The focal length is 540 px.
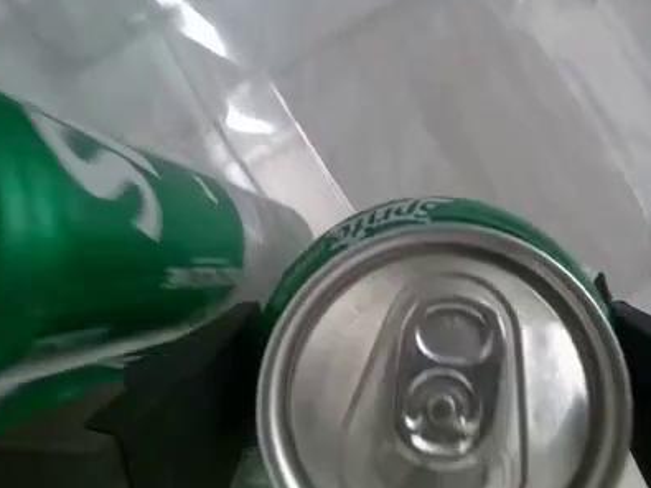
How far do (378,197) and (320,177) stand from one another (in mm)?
25

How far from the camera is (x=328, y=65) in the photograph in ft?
0.728

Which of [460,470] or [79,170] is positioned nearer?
[460,470]

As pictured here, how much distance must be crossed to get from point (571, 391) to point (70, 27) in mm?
251

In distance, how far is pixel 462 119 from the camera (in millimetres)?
210

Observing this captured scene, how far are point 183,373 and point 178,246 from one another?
0.214 ft

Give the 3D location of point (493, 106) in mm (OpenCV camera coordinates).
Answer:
(67, -55, 208)

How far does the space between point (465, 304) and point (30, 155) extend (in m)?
0.083

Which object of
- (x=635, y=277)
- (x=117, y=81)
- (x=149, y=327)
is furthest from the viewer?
(x=117, y=81)

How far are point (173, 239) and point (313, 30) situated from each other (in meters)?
0.128

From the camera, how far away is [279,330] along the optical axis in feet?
0.274

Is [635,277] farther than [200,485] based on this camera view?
Yes

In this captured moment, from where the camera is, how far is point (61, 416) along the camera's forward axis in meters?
0.067

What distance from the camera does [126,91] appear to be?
23.9 cm

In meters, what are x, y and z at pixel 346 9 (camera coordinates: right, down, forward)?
(0.009, -0.097, 0.221)

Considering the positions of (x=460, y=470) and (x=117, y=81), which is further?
(x=117, y=81)

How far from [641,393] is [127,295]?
10.3 cm

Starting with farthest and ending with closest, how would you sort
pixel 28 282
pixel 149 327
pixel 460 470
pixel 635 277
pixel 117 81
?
1. pixel 117 81
2. pixel 635 277
3. pixel 149 327
4. pixel 28 282
5. pixel 460 470

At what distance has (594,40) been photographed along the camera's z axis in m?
0.201

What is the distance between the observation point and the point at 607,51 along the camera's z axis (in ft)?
0.655

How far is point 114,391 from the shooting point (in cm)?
7.2

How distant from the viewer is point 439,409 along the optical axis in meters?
0.081

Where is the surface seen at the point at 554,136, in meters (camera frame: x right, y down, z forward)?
(0.090, -0.042, 0.203)
